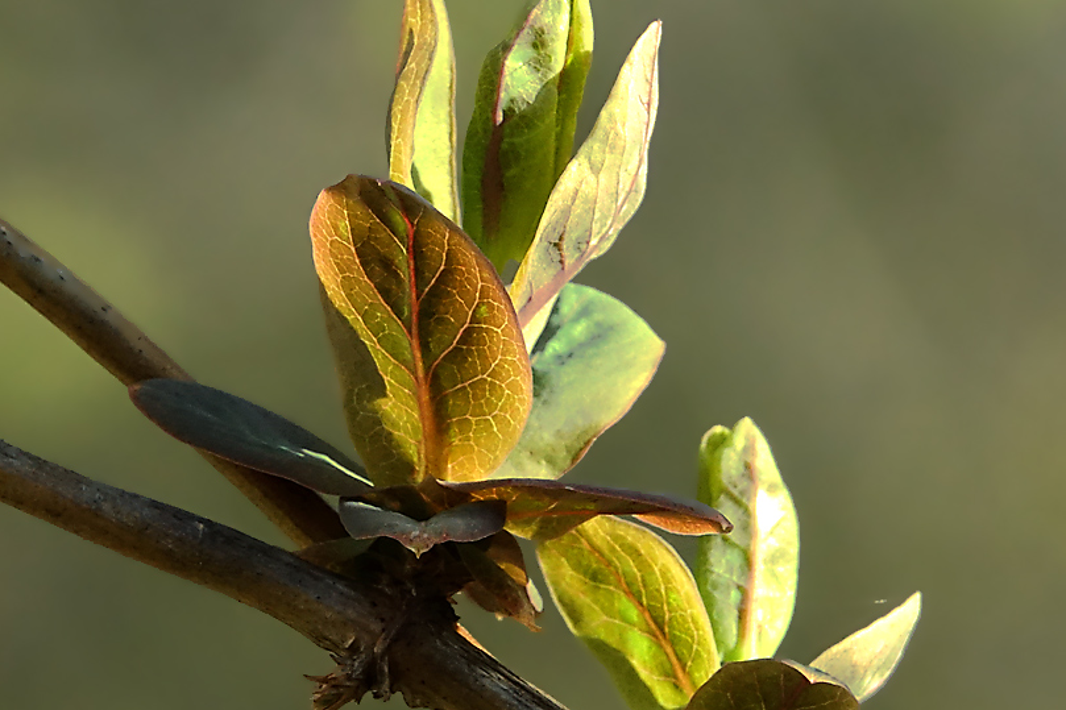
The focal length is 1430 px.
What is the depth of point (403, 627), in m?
0.085
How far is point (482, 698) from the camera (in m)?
0.083
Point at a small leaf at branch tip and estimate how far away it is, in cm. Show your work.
Position in the image: (596, 183)
Endpoints: (525, 323), (659, 25)
Span in pixels = sqrt((659 - 525)^2 + (323 - 25)^2) = 327 px
True span: about 2.1 cm
Depth = focal length * true span / span in pixels = 1430 * 2.1 / 327 = 9.2 cm
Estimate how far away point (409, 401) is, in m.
0.087
